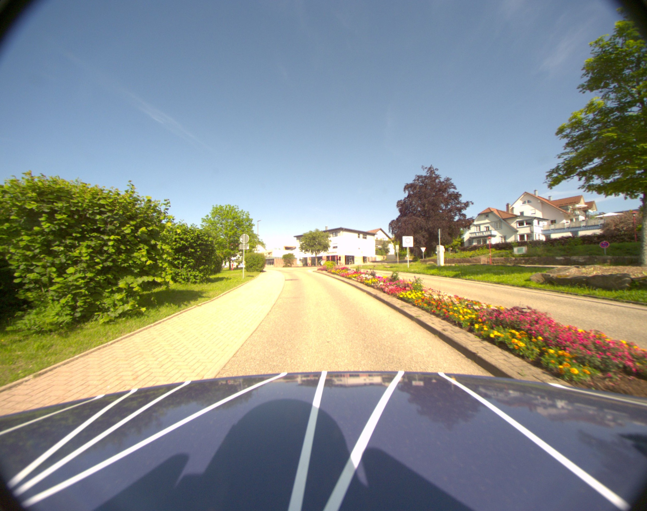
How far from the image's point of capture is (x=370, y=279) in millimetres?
12311

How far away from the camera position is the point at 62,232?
13.6 feet

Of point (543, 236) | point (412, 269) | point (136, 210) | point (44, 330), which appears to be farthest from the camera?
point (543, 236)

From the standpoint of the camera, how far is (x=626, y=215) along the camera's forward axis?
3136 cm

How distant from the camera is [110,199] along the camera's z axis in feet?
15.5

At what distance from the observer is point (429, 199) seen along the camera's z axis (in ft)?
129

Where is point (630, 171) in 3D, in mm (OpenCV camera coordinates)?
(10145, -2861, 7549)

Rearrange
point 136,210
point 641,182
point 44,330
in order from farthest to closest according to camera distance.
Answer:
point 641,182 → point 136,210 → point 44,330

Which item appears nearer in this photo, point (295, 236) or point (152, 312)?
point (152, 312)

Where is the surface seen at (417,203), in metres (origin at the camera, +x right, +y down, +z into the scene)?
(16.36, -9.57, 40.07)

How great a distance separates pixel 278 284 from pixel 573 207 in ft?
236

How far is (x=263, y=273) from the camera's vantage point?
23.6 metres

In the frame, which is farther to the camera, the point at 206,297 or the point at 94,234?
the point at 206,297

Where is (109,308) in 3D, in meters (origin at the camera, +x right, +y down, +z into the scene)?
(-4.51, 1.05, 4.77)

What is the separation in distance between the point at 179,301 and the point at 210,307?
1.57 metres

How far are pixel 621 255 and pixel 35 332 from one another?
36667 millimetres

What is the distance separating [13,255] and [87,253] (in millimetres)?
1040

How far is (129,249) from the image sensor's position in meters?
5.00

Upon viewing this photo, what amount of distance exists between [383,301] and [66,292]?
7.68 metres

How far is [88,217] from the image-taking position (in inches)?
170

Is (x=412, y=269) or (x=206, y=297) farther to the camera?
(x=412, y=269)

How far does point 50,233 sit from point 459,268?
19.3 metres

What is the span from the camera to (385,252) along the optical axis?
66514 mm
